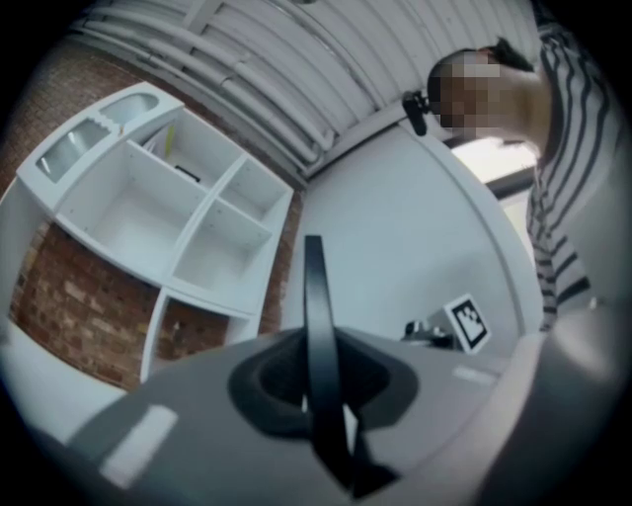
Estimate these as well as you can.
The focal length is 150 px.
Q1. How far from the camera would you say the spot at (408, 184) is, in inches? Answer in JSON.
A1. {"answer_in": 27.0}

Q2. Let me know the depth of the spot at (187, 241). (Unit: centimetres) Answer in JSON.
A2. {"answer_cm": 34.2}

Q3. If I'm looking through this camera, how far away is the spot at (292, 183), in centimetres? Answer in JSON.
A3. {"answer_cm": 135.7}

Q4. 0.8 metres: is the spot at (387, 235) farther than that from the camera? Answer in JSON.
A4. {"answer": false}

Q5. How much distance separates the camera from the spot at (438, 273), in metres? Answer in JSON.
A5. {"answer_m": 0.431}

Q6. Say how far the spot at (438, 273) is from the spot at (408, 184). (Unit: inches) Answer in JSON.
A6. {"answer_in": 20.1}

